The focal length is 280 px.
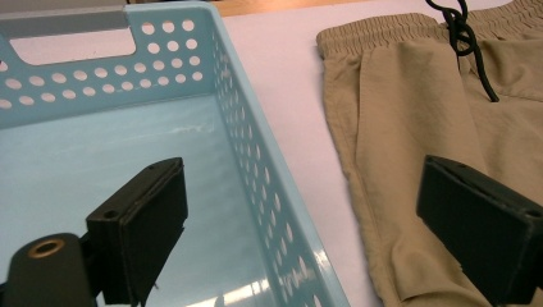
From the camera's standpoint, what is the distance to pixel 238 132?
0.19 metres

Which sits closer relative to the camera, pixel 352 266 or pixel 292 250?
pixel 292 250

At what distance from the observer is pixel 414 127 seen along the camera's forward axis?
0.25 meters

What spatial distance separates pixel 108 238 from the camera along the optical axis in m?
0.06

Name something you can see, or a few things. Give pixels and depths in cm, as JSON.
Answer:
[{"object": "light blue perforated basket", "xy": [256, 159], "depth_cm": 15.2}]

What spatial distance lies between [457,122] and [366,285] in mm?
164

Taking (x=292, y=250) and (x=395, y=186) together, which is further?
(x=395, y=186)

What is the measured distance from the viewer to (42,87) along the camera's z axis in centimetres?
21.7

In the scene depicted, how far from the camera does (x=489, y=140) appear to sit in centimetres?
23.8

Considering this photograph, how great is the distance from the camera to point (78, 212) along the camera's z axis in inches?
7.54

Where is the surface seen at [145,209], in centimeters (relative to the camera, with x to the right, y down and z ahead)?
(-3.1, 1.4, 6.9)

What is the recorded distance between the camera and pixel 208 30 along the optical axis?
0.728 feet

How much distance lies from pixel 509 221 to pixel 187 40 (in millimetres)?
231

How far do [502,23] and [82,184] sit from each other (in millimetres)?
493

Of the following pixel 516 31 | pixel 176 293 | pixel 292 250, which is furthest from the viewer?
pixel 516 31

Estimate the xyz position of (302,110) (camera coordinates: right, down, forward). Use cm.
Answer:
(2.9, -4.1, 26.6)

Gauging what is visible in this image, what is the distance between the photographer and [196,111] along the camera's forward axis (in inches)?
9.97

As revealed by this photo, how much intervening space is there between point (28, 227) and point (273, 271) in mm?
165
